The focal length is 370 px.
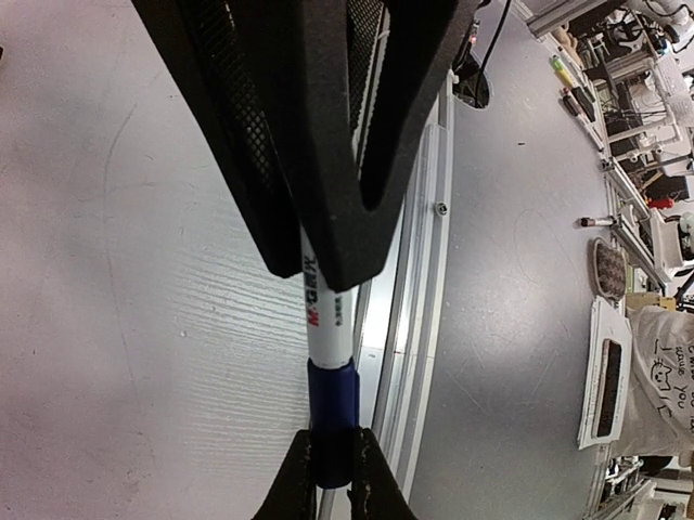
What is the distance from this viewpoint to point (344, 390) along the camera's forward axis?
0.256ft

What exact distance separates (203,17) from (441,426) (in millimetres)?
306

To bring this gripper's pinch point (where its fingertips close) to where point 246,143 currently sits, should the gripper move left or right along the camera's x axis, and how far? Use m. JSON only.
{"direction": "left", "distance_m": 0.017}

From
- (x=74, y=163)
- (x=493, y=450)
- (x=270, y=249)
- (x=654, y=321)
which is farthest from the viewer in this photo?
(x=654, y=321)

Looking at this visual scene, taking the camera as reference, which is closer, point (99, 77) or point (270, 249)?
point (270, 249)

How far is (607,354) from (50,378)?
64.4cm

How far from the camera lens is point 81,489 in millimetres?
151

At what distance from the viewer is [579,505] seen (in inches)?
15.55

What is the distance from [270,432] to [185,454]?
57 millimetres

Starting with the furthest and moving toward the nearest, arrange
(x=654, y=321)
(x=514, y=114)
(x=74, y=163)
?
(x=654, y=321)
(x=514, y=114)
(x=74, y=163)

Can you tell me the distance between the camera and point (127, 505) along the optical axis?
0.16 metres

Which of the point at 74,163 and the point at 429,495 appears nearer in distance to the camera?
the point at 74,163

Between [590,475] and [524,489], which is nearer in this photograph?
[524,489]

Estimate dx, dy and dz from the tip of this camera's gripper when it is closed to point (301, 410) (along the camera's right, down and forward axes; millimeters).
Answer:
(-24, 53, 137)

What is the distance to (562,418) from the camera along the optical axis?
1.223 ft

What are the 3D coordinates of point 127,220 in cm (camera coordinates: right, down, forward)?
(-12.5, -2.0, 19.5)

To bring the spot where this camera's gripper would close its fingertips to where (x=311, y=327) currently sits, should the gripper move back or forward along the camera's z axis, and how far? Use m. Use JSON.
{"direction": "back", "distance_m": 0.020}

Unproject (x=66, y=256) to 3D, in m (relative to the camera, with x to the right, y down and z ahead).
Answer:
(-0.156, 0.002, 0.173)

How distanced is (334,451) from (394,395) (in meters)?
0.19

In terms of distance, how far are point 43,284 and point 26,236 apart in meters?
0.03

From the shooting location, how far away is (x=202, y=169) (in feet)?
0.73

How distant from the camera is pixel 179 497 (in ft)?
0.59

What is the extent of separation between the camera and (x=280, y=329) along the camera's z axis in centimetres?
23.3

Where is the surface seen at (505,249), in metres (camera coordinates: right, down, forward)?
(0.168, -0.004, 0.344)

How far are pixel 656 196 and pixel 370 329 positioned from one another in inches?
167.63

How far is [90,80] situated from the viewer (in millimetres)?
189

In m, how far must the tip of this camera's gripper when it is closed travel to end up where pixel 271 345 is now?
0.14
